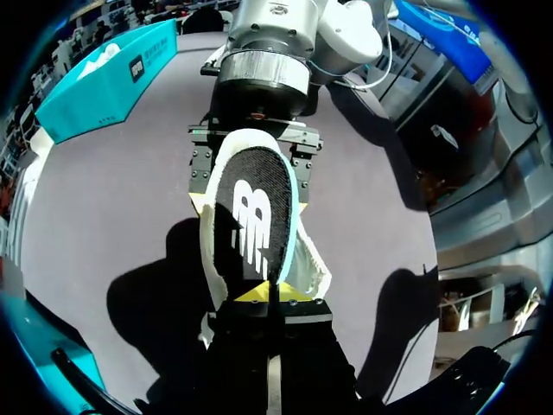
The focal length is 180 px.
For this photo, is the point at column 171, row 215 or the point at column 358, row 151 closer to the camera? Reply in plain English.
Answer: Going with the point at column 171, row 215.
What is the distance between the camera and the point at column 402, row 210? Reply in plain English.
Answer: Around 11.2 inches.
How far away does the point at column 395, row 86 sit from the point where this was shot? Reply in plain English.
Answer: Roughly 44.9 inches from the viewpoint.
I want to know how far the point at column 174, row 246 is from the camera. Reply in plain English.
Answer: Approximately 7.6 inches.
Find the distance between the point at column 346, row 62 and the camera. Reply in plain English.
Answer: Roughly 7.3 inches from the viewpoint.
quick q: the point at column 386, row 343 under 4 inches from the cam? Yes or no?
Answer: No.
